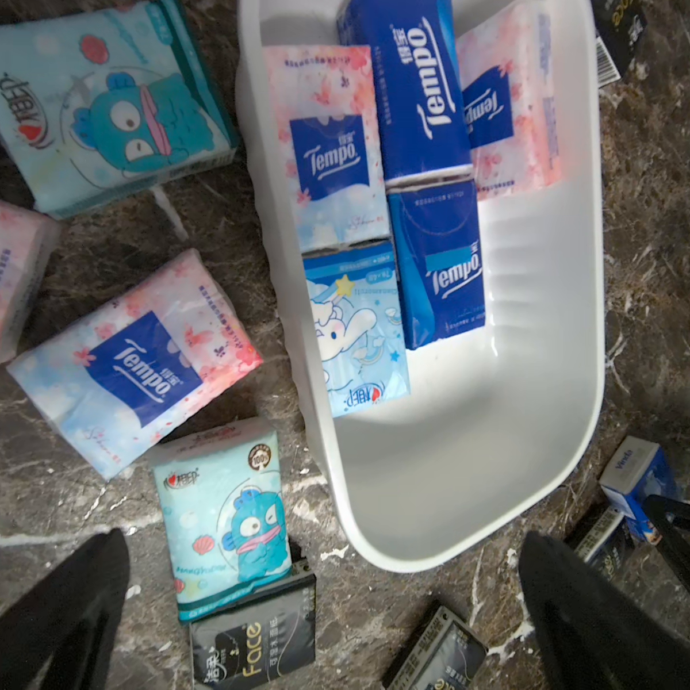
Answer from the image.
Query: Is the target, the white storage box at (x=443, y=461), left or right of where the fingers are?
Result: Right
Query: Is the target, the teal pack at (x=95, y=87), left or right of where the fingers are?
Result: Left
Query: Along the line the hand is pointing, how far ahead of the fingertips does the white storage box at (x=443, y=461) lie? A rough figure will do.
Result: Around 11 centimeters
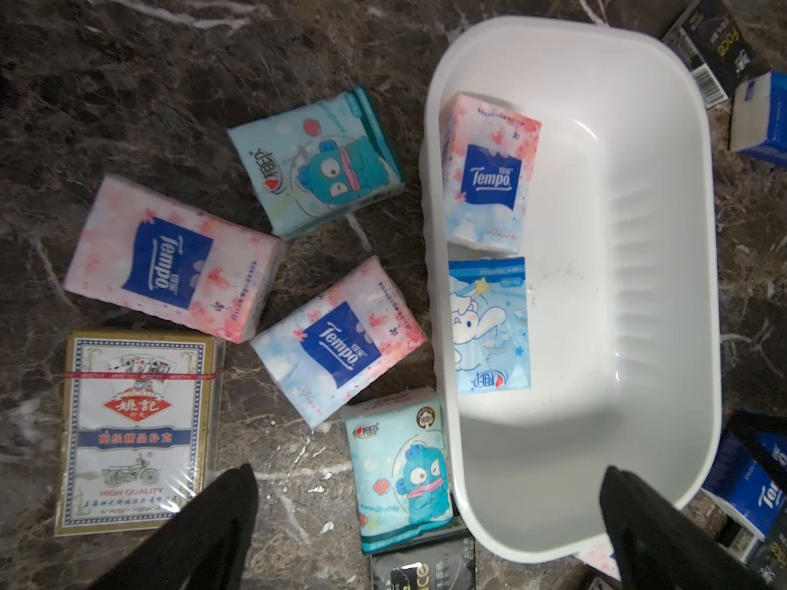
Query: Is the target, the teal cartoon pack at (x=321, y=162), left or right of where the fingers are?
Result: Left
Query: Is the target, the pale pink pack at (x=163, y=259), left or right of where the fingers are?
Result: Left
Query: Along the line the hand is pointing, how far ahead of the fingertips does the pale pink pack at (x=163, y=259) lie? A rough figure will do.
Result: Around 8 centimeters
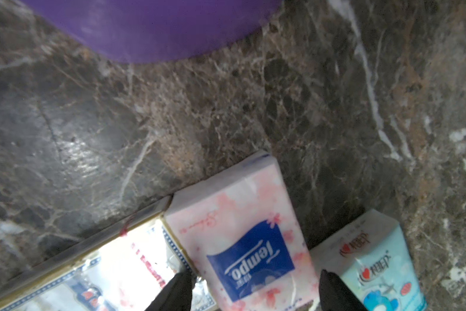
Query: Is the target, the teal pack at (x=364, y=253), left or right of where the fingers are?
Result: Right
Query: Is the target, the white-and-pink pack at (x=231, y=221), left or right of where the fingers are?
Result: Left
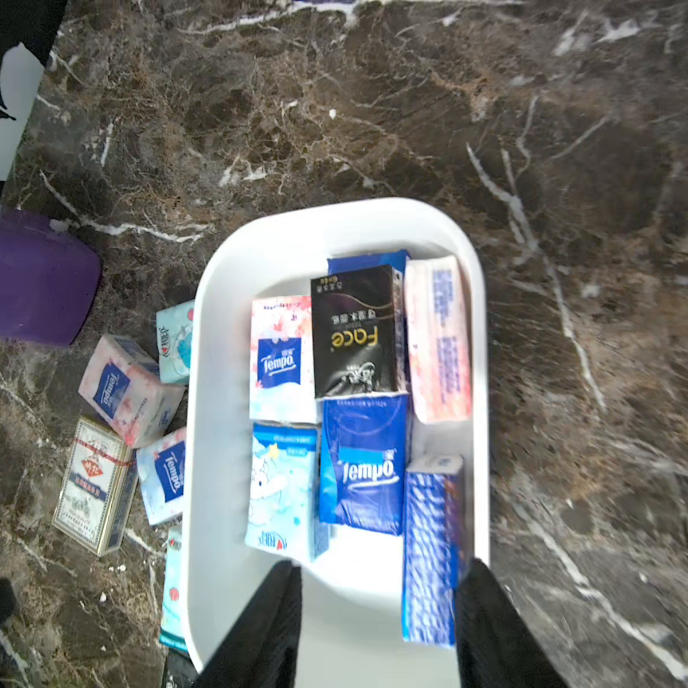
Query: Is the target, the white storage box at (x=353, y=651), left or right of where the fingers are?
Result: Left
